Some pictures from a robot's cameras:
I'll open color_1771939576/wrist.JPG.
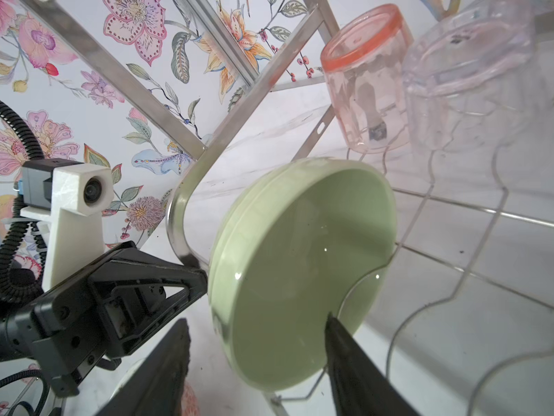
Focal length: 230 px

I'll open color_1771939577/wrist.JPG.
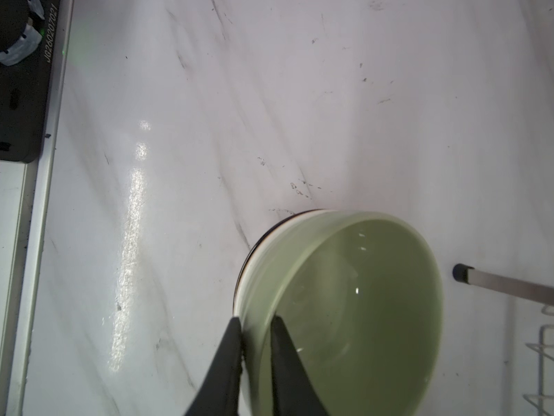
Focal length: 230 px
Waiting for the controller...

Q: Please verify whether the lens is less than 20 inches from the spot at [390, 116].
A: Yep.
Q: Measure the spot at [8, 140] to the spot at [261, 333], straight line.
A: Roughly 9.1 inches.
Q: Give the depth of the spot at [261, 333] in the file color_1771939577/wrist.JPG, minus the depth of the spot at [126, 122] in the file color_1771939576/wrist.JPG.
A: -16.9 inches.
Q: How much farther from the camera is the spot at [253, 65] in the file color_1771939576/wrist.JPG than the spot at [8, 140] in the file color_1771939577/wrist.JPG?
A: 17.6 inches.
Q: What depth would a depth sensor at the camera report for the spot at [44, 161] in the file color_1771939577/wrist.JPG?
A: Roughly 6.7 inches.
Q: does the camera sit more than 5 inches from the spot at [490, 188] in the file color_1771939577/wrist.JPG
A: Yep.
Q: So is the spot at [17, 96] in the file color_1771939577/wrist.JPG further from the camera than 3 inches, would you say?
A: Yep.
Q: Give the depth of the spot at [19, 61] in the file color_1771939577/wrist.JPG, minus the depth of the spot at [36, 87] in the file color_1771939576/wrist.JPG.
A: -9.8 inches.
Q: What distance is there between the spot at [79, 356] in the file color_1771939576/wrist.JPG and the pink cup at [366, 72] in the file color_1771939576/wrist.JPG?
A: Roughly 10.6 inches.
